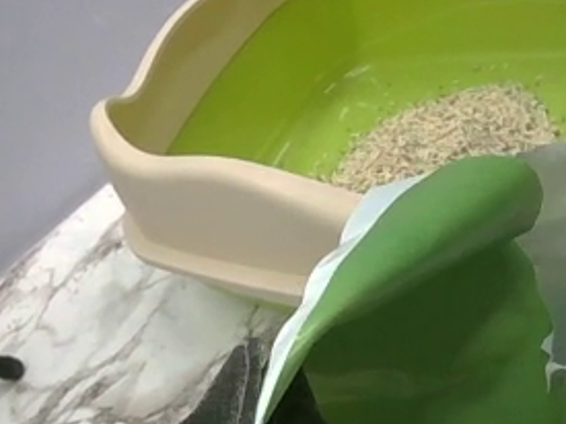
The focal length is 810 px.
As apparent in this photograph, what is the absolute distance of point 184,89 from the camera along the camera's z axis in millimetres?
568

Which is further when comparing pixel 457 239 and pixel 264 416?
pixel 457 239

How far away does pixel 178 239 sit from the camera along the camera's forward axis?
47.3 cm

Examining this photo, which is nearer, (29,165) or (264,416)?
(264,416)

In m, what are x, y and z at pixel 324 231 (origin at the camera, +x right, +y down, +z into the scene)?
(0.019, 0.010, 0.379)

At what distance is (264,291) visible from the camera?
42.7 cm

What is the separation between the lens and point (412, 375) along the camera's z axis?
15.0 centimetres

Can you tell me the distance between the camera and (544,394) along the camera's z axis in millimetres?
160

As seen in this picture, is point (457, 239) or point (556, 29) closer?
point (457, 239)

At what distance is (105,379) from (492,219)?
18.89 inches

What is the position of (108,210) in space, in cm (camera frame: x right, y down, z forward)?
(-15.4, 0.0, 71.7)

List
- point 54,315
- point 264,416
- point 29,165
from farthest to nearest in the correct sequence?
1. point 29,165
2. point 54,315
3. point 264,416

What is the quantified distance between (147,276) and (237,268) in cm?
20.0

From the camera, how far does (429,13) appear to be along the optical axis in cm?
59.1

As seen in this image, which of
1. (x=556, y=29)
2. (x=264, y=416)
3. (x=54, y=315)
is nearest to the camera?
(x=264, y=416)

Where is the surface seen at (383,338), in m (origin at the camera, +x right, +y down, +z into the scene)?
(0.018, 0.023, 0.142)

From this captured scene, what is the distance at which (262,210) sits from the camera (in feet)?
1.303

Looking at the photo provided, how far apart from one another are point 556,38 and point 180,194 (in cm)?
27.7

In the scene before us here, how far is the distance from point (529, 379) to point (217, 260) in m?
0.311

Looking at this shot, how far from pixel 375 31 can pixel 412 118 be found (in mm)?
87

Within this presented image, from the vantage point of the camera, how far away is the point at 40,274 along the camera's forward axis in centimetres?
70.5

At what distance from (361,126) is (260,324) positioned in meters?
0.175

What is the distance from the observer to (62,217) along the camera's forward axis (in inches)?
29.56
